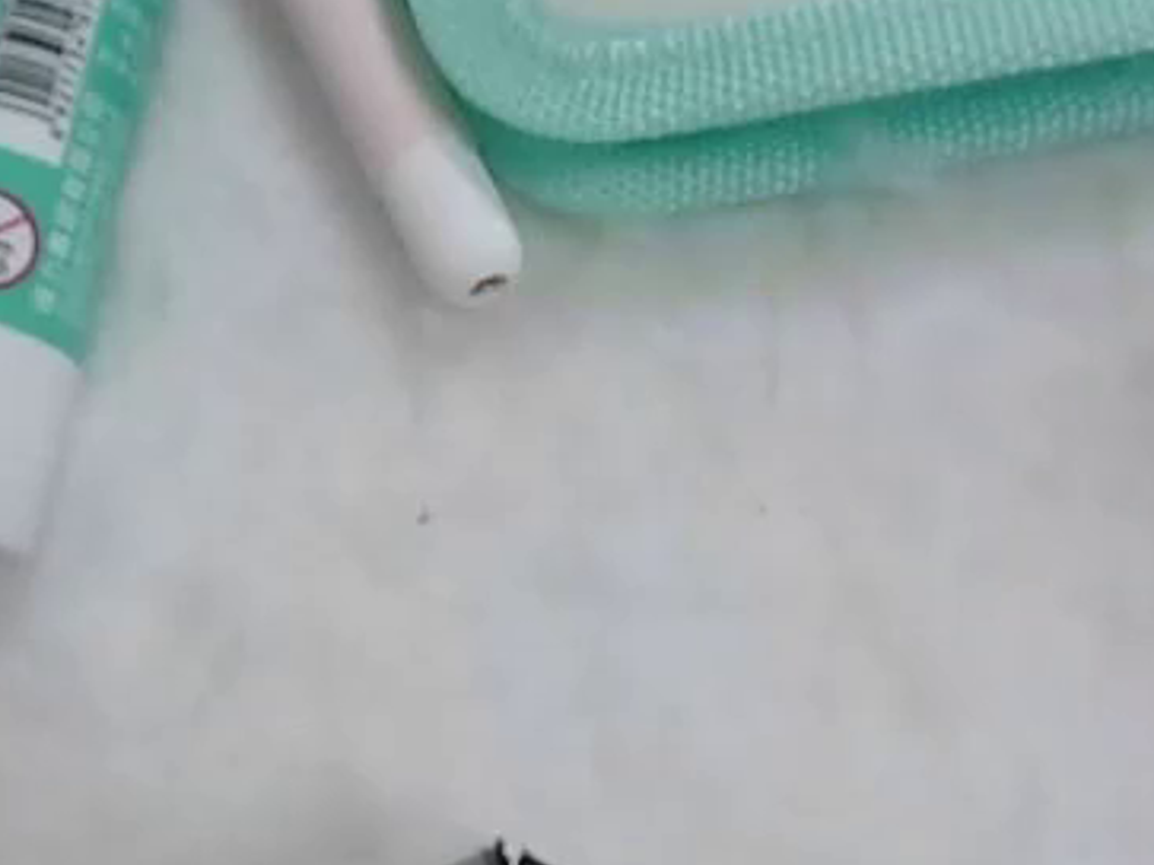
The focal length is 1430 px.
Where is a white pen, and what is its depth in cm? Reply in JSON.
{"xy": [373, 90], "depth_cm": 16.3}
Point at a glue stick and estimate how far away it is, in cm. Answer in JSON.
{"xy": [4, 214], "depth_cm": 15.0}
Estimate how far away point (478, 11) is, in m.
0.154
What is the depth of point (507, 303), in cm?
15.9
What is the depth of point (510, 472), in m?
0.154
